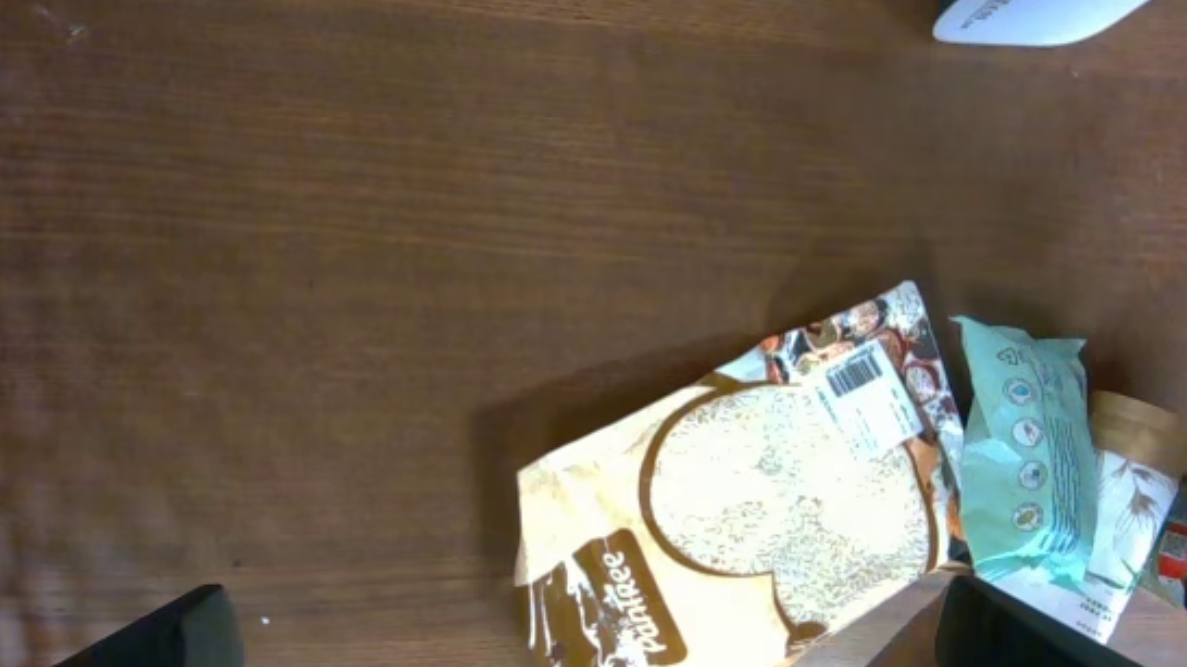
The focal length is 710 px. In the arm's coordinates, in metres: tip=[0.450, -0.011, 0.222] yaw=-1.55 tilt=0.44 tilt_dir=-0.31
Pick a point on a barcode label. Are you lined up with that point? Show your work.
Barcode label: pixel (848, 376)
Going straight down, the gripper lands at: (513, 425)
Gap right in the image ≈ 0.157 m
Gap up in the image ≈ 0.023 m
Image right, in the arm's axes = (cos(yaw), sin(yaw)) = (cos(-1.55), sin(-1.55)) = (0.021, -1.000)
Image up, in the arm's axes = (-sin(yaw), cos(yaw)) = (1.000, 0.021)
Move = gap right × image right + gap up × image up = 0.157 × (0.021, -1.000) + 0.023 × (1.000, 0.021) = (0.026, -0.157) m
New position = tip + move = (0.450, -0.011) + (0.026, -0.157) = (0.476, -0.168) m
Distance to move = √(0.026² + (-0.157)²) = 0.159 m
Lined up (within 0.02 m)? 0.159 ≥ 0.02, so no
